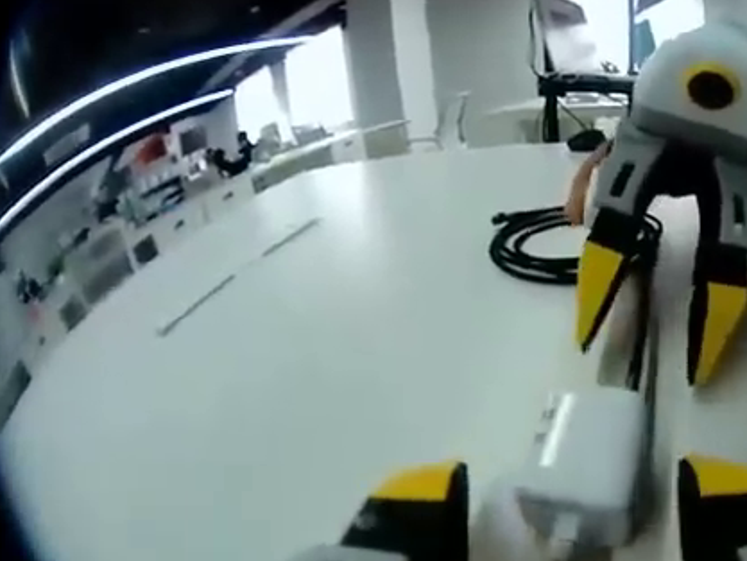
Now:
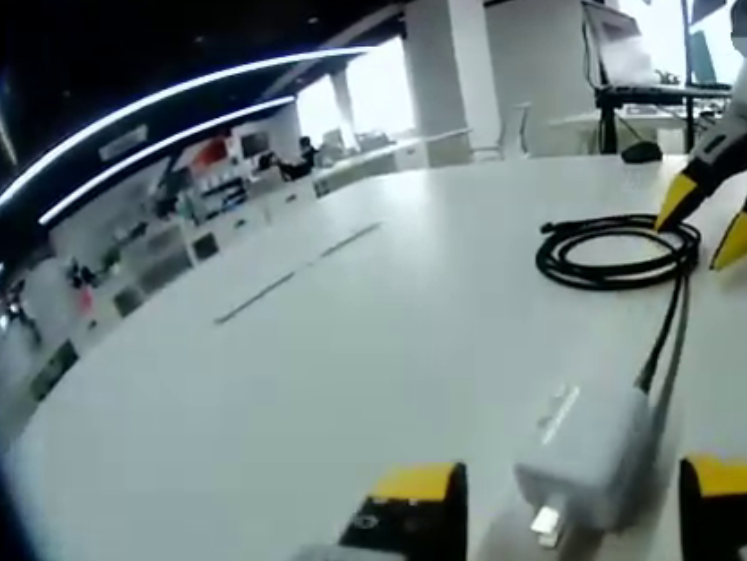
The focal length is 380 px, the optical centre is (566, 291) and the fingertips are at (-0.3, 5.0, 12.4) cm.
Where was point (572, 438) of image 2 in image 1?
[574, 456]
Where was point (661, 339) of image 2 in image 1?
[641, 337]
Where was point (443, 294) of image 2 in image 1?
[393, 294]
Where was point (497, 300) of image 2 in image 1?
[451, 297]
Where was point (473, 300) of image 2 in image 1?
[426, 298]
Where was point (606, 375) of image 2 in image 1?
[576, 371]
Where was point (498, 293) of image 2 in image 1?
[454, 288]
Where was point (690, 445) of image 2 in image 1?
[684, 444]
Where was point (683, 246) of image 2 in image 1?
[644, 237]
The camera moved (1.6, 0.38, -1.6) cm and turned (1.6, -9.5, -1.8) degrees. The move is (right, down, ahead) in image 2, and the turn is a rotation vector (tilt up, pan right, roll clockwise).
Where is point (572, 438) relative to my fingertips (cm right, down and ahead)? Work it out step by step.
In image 1: (574, 456)
Lens distortion: small
Without the rotation = (574, 456) rotated by (-1.6, 9.5, 1.8) degrees = (633, 473)
Disparity in x = 633 - 572 = 61 px
Pixels from centre = 633 - 566 = 67 px
Depth = (focal length * move right - pixels from centre * move ahead) / disparity = (380 * 1.6 - 67 * (-1.6)) / 61 = (608 - (-107.2)) / 61 = 715.2 / 61 = 11.7 cm
Right of the camera ≈ 0.2 cm
Down from the camera ≈ 4.8 cm
Offset = (right, down, depth) - fingertips = (0.2, 4.8, 11.7) - (-0.3, 5.0, 12.4) = (0.5, -0.2, -0.7) cm
Would the fingertips close on that exact spot? yes
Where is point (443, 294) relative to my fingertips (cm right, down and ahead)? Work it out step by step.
In image 1: (393, 294)
Lens distortion: too large to triangulate
Depth by eye ≈ 30.2 cm
Right of the camera ≈ -10.1 cm
Down from the camera ≈ 0.3 cm
Offset = (right, down, depth) - fingertips = (-10.1, 0.3, 30.2) - (-0.3, 5.0, 12.4) = (-9.8, -4.7, 17.8) cm
Would the fingertips close on that exact spot? no
